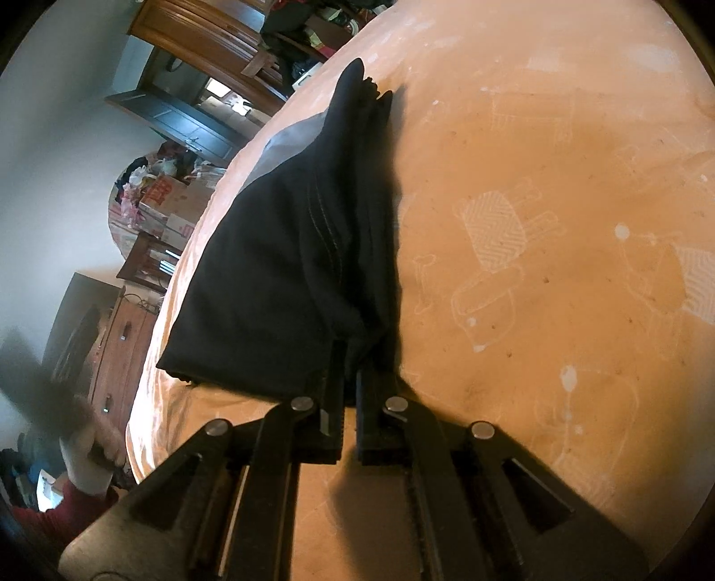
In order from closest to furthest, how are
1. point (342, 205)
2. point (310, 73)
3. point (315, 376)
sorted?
point (315, 376) → point (342, 205) → point (310, 73)

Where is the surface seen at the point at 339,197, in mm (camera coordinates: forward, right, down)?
(151, -8, -51)

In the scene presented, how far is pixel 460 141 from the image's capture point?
0.126 metres

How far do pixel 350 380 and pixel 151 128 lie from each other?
3.042m

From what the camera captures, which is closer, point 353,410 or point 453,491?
point 453,491

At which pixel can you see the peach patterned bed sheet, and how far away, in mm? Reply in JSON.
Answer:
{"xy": [559, 201], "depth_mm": 75}

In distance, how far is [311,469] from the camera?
0.340 ft

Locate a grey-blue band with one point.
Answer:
(292,144)

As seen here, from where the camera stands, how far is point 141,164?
1633 millimetres

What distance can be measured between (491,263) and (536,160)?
0.169ft

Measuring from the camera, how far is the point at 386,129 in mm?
192

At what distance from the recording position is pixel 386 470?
82 mm

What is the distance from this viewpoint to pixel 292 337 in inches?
5.75

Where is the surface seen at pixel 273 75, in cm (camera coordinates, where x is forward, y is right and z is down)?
(144.1, -55.4, -148.1)

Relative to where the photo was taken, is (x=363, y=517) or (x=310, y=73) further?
(x=310, y=73)

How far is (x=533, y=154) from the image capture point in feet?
0.290

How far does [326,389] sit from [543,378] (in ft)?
0.228

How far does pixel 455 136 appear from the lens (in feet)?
0.427

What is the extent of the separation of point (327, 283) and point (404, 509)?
0.103 meters
